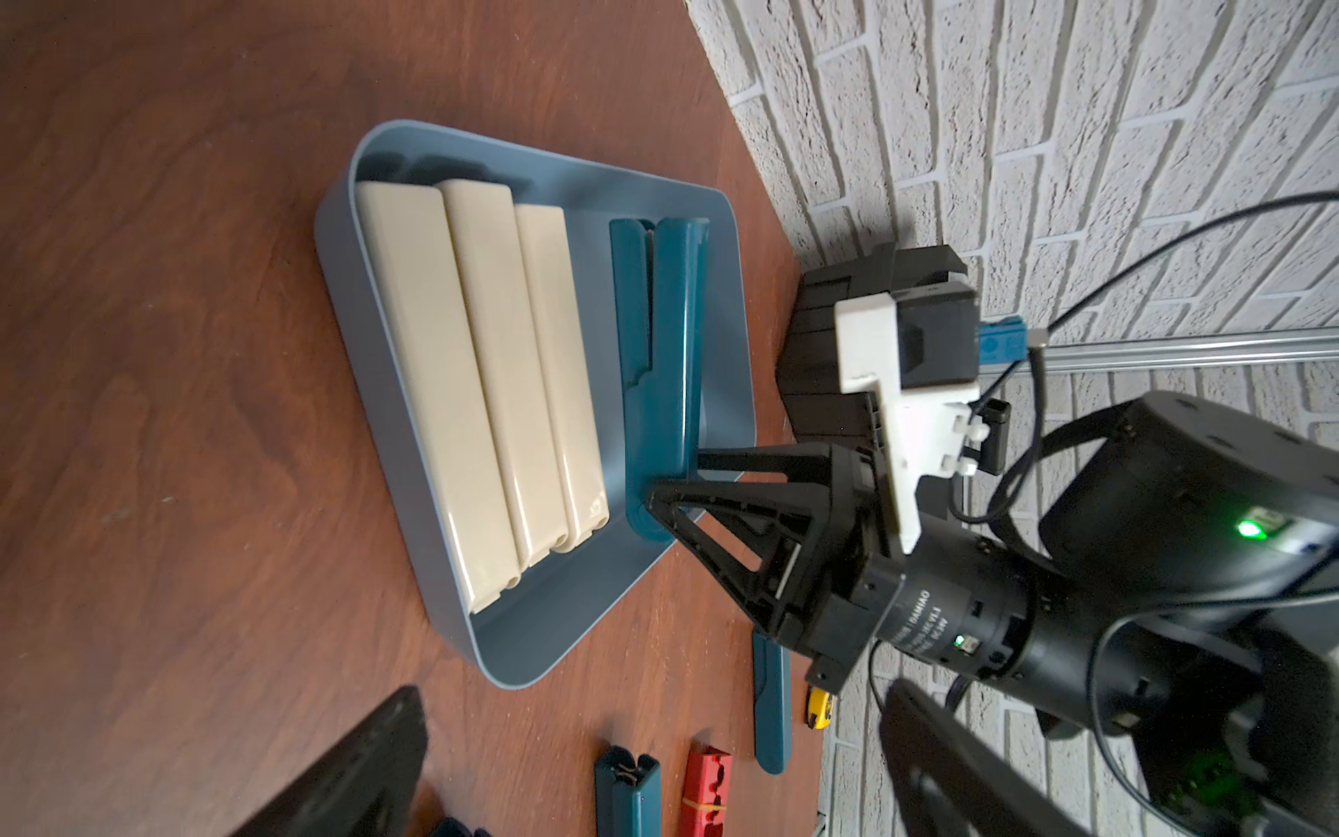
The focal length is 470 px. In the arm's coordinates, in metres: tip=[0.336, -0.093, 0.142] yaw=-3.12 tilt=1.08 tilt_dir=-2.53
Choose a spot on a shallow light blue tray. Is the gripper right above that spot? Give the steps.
Shallow light blue tray: pixel (527, 629)
Spot straight below the gripper: (347, 590)
Gap right in the image: about 0.064 m
Gap up in the image: about -0.028 m
Image right, in the arm's axes = (cos(yaw), sin(yaw)) = (cos(-3.12), sin(-3.12)) = (-1.000, -0.022)
Image up, in the arm's axes = (-sin(yaw), cos(yaw)) = (0.022, -1.000)
Move = gap right * image right + gap up * image up = 0.064 * (-1.000, -0.022) + (-0.028) * (0.022, -1.000) = (-0.065, 0.027) m
Goal = tip + move = (0.336, -0.093) + (-0.065, 0.027) = (0.271, -0.066) m
Length of the move = sqrt((-0.065)^2 + 0.027^2) = 0.070 m
Lined up (within 0.02 m)? 0.070 >= 0.02, so no
